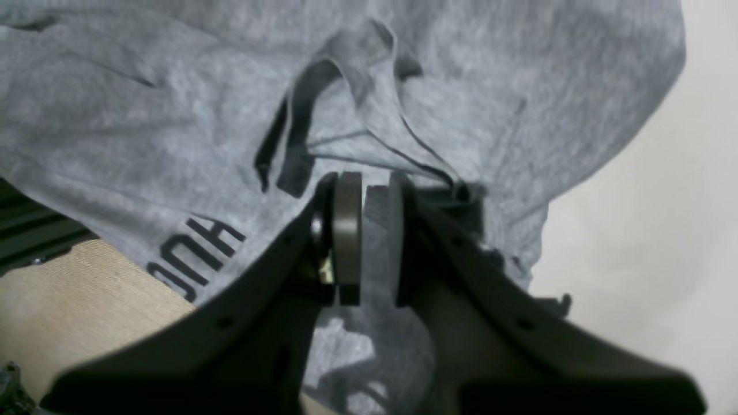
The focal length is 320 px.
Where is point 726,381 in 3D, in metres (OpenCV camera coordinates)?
(0.237, 0.116, 0.204)

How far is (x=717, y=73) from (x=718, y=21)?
0.03 metres

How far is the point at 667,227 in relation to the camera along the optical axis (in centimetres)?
18.0

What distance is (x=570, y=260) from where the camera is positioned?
0.626 feet

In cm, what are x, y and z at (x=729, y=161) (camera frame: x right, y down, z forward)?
(19.4, -2.5, 16.7)

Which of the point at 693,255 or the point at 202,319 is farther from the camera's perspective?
the point at 693,255

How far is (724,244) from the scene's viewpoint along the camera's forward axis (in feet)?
0.59

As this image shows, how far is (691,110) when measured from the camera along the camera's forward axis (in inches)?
6.38

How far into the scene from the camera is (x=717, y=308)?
0.19 metres

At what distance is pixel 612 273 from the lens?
191 millimetres

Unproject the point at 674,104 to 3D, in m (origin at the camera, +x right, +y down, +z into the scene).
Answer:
(0.159, -0.054, 0.162)

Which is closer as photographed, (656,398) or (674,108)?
(656,398)

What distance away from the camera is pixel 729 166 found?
168 mm

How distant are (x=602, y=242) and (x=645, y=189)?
0.119ft

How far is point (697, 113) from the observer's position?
16.2cm

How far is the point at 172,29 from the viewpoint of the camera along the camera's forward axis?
0.17 m

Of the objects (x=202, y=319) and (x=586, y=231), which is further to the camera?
(x=586, y=231)

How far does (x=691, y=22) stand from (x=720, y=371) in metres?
0.22

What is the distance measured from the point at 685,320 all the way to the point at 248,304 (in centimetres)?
26.4

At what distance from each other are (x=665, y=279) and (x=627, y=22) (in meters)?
0.15

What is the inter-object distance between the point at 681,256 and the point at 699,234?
1.5 cm
